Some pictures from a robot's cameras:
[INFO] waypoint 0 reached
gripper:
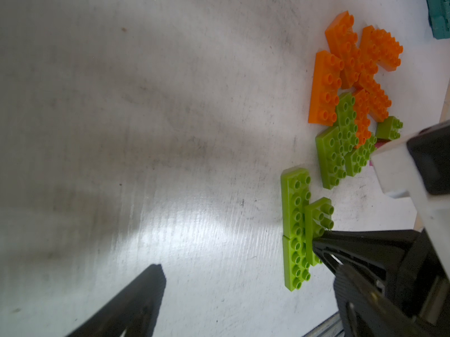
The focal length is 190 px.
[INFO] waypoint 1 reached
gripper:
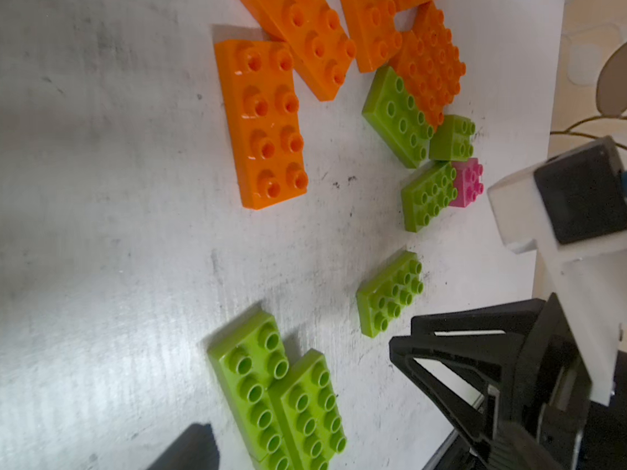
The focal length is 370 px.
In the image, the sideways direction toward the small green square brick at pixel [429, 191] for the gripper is right.
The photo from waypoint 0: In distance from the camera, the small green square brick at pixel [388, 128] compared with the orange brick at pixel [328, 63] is farther.
